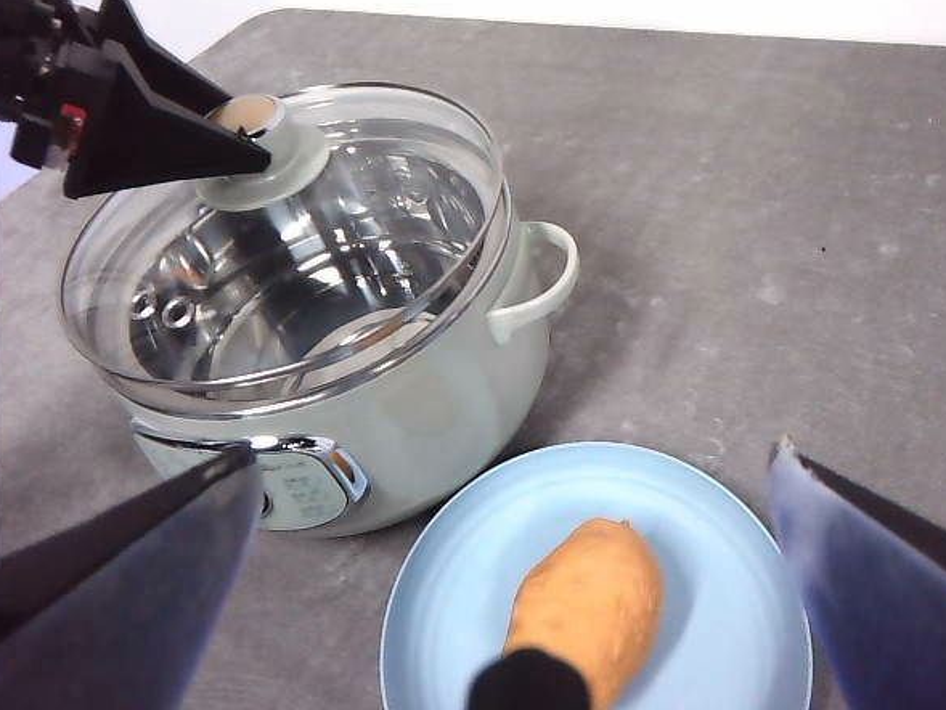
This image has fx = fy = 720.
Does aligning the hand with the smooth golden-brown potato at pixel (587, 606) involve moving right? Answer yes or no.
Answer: Yes
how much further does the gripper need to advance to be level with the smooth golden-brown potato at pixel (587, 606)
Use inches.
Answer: I'd say 5.2 inches.
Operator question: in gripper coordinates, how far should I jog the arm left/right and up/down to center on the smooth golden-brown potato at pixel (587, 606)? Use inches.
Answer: It's 1.2 inches to the right and 6.1 inches down.
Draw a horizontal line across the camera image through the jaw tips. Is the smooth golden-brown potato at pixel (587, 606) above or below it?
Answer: The smooth golden-brown potato at pixel (587, 606) appears below the jaw tips in the camera image.
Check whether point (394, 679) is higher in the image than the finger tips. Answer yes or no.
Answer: No.
